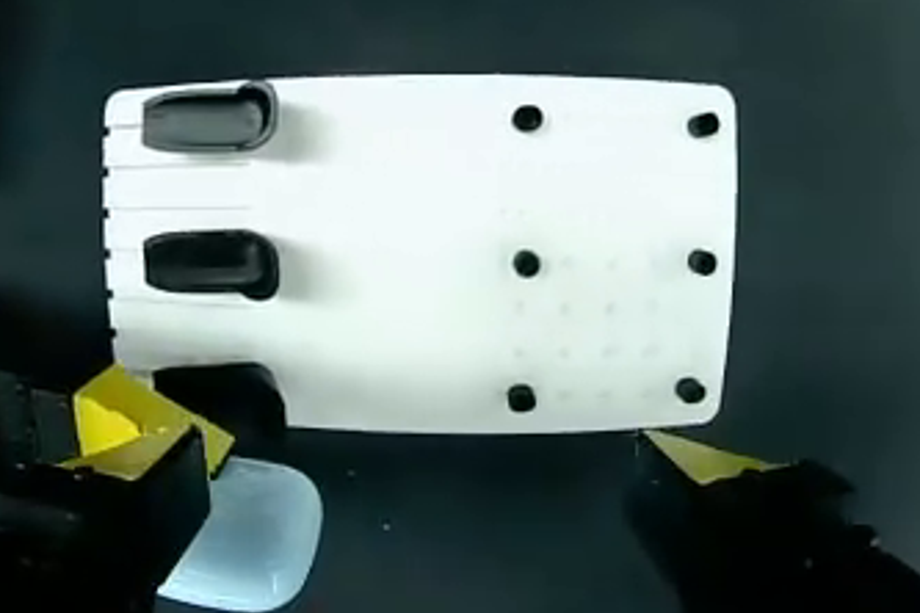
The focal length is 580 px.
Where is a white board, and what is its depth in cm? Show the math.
Position in the image: (396, 191)
Edges: (421, 78), (421, 429)
Size in the image = 429 - 78 = 351 px
Real size ≈ 15.6 cm
Distance = focal length · real size / size in the image = 580 · 15.6 / 351 = 25.8 cm
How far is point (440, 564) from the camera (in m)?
0.266
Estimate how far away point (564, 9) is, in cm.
24.5
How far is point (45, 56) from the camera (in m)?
0.265
